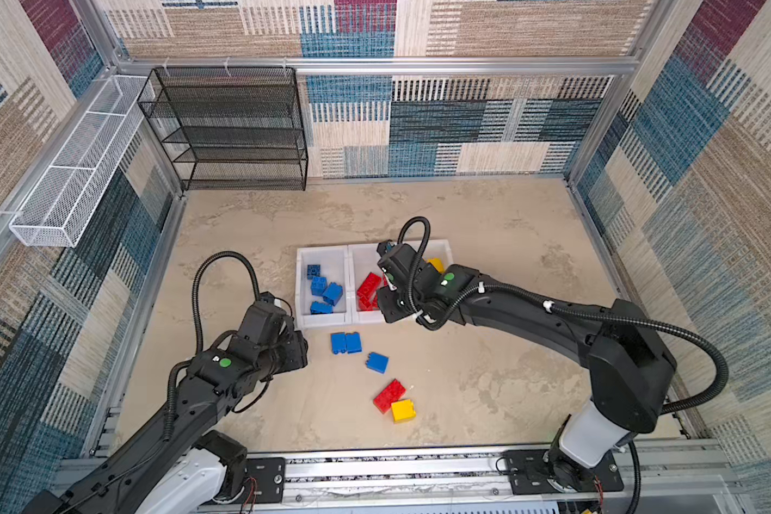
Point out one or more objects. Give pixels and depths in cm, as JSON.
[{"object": "yellow lego", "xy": [403, 409], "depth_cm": 80.6}, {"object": "white wire mesh basket", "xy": [66, 196], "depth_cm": 73.8}, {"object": "blue lego pair back", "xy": [346, 344], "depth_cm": 89.7}, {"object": "aluminium front rail", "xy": [690, 479], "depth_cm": 75.5}, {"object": "black wire shelf rack", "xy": [222, 128], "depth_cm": 111.4}]
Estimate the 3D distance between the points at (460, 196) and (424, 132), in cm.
21.0
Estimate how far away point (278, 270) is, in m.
1.04
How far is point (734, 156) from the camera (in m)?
0.72
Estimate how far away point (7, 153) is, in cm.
67.1
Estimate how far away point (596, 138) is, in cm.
113.4
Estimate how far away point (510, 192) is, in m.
1.20
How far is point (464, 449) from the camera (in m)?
0.80
